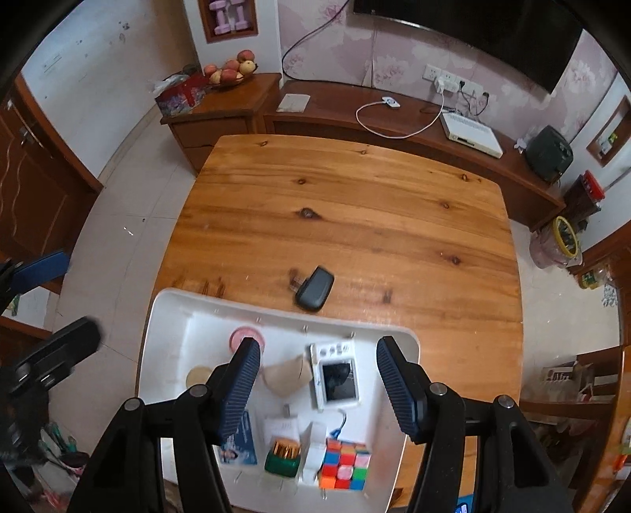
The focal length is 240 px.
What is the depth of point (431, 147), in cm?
88.2
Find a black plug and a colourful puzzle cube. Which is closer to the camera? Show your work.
Black plug: pixel (314, 289), depth ≈ 31.4 cm
Colourful puzzle cube: pixel (345, 464), depth ≈ 21.8 cm
Depths: 21.8 < 31.4
Closer to the camera: colourful puzzle cube
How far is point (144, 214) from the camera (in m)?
1.130
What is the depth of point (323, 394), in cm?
27.1
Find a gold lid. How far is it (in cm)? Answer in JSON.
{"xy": [199, 377], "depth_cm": 27.9}
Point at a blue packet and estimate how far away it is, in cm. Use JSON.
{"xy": [241, 444], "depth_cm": 23.9}
